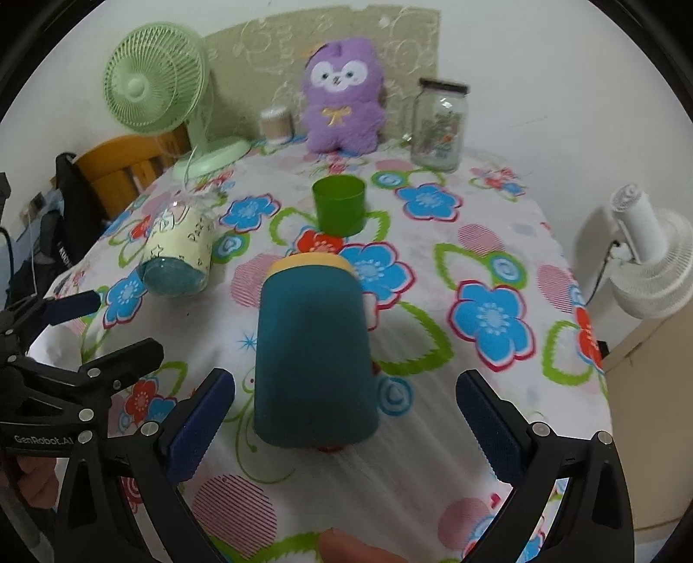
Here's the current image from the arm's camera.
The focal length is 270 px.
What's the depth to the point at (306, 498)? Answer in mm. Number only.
123

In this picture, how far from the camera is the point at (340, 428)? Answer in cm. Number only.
11

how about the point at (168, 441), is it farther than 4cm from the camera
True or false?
true

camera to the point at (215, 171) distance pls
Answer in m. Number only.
0.41

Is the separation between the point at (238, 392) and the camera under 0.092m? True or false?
false

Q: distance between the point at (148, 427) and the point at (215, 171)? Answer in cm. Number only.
47

